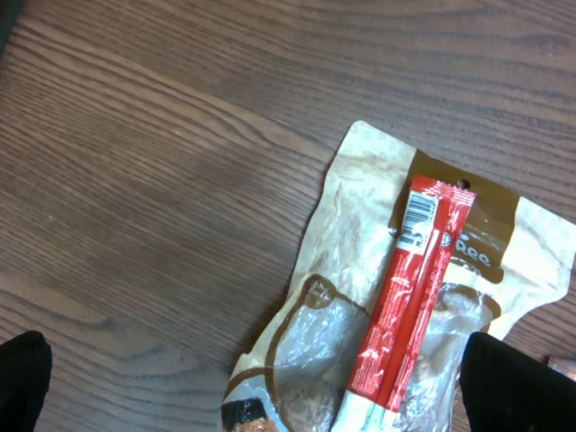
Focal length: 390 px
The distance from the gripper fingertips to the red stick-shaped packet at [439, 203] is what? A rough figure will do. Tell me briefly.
Measured from the fingertips, the red stick-shaped packet at [439, 203] is 16 centimeters away.
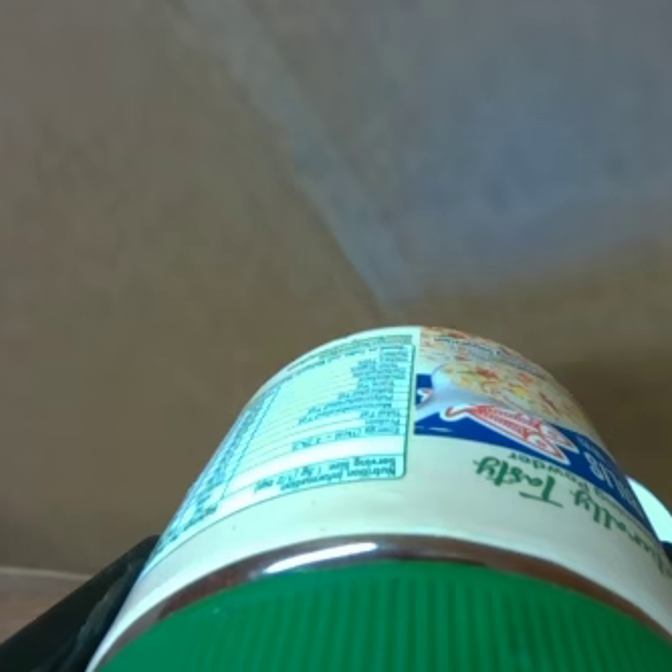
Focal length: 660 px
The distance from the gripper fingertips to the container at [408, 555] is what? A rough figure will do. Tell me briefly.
Measured from the fingertips, the container at [408, 555] is 4 centimeters away.
